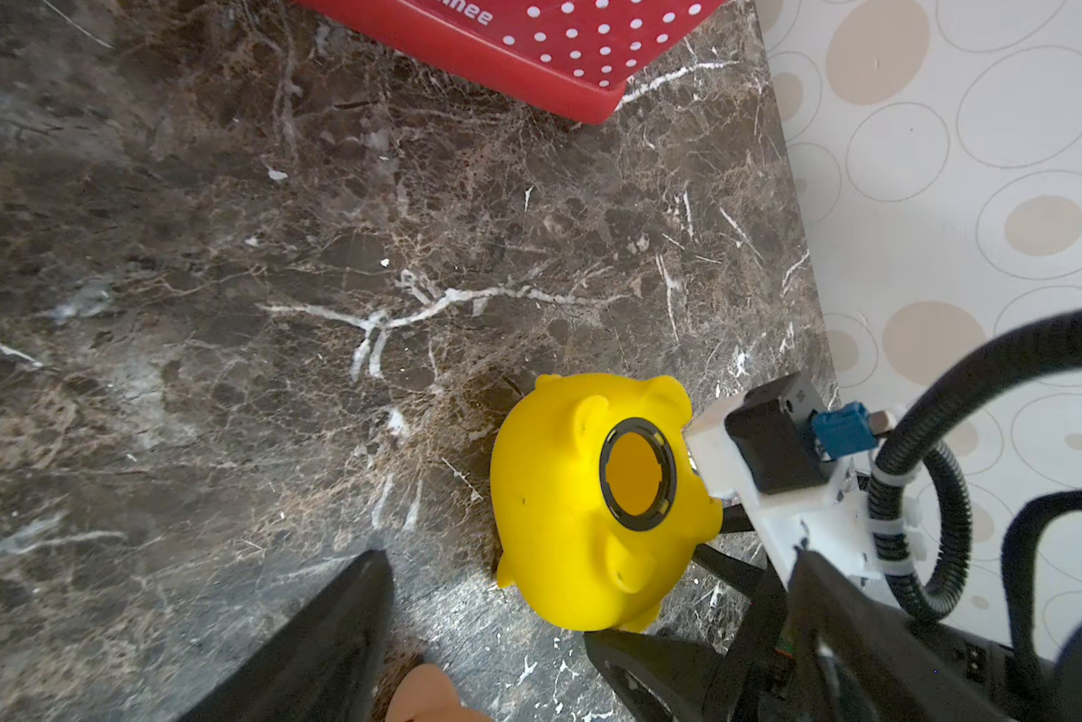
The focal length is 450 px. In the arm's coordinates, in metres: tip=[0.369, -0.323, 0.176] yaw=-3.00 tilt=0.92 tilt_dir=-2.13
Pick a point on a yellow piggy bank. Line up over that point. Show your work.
Yellow piggy bank: pixel (606, 512)
Going straight down, the gripper lands at: (371, 485)
Offset right in the picture ≈ 0.067 m
Offset up in the picture ≈ -0.006 m
Picture right, in the arm's axes = (cos(yaw), sin(yaw)) = (cos(-3.00), sin(-3.00)) = (-0.990, -0.141)
Picture up, in the arm's axes = (-sin(yaw), cos(yaw)) = (0.141, -0.990)
Move = offset right · picture right + offset up · picture up = 0.067 · (-0.990, -0.141) + (-0.006) · (0.141, -0.990) = (-0.067, -0.004) m
New position = tip + move = (0.369, -0.323) + (-0.067, -0.004) = (0.302, -0.327) m
Distance to move = √((-0.067)² + (-0.004)²) = 0.067 m
Lined up to begin with (within 0.02 m)? 0.067 ≥ 0.02, so no
